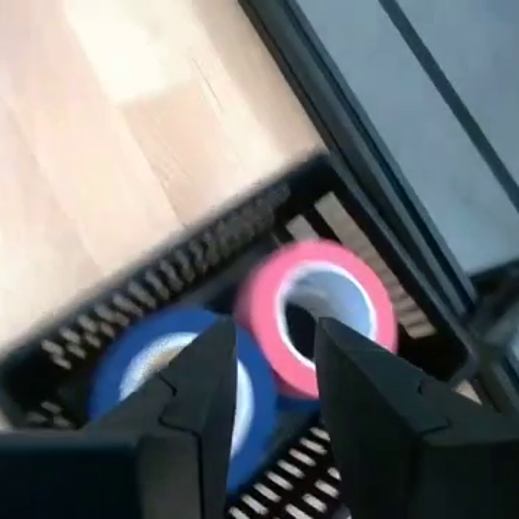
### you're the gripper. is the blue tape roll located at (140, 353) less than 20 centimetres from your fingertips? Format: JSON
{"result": true}

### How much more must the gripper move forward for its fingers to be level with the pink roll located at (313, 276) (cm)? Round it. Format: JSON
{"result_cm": 7}

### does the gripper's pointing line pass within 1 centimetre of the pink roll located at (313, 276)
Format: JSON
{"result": false}

